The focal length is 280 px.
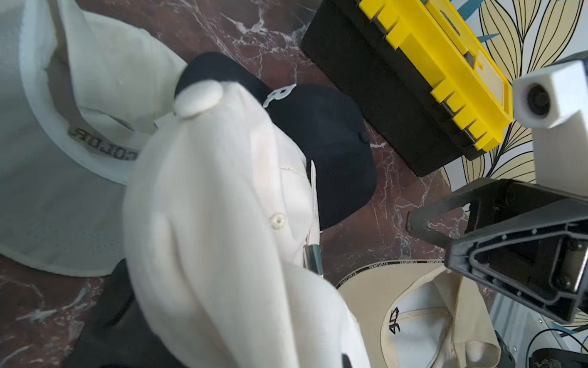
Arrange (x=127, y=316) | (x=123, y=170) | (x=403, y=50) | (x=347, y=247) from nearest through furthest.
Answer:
(x=127, y=316) → (x=123, y=170) → (x=347, y=247) → (x=403, y=50)

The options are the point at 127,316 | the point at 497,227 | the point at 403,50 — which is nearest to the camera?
the point at 497,227

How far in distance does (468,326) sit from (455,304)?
2.9 centimetres

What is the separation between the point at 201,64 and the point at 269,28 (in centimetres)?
20.8

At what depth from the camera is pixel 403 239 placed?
0.44 m

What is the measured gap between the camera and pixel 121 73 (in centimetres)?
30.2

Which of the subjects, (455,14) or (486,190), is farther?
(455,14)

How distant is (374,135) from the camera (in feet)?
1.72

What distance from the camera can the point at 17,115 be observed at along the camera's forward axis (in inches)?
8.81

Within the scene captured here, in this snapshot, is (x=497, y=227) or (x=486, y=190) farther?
(x=486, y=190)

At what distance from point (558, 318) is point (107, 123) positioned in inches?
13.62

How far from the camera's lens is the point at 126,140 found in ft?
0.88

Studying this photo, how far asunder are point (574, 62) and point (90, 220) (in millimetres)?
353

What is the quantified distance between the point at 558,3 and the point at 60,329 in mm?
747

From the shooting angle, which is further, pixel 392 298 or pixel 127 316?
pixel 392 298

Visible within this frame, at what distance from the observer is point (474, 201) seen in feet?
0.67

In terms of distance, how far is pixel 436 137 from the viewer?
463 millimetres

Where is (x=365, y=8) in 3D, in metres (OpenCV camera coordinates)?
(0.103, -0.227, 0.398)

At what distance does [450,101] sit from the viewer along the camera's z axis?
40.7 cm

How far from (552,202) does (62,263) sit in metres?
0.35

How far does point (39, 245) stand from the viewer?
0.23 m

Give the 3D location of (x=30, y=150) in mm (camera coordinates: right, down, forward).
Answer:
(-186, -21, 230)

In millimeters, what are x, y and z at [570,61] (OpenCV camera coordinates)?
(157, -65, 144)
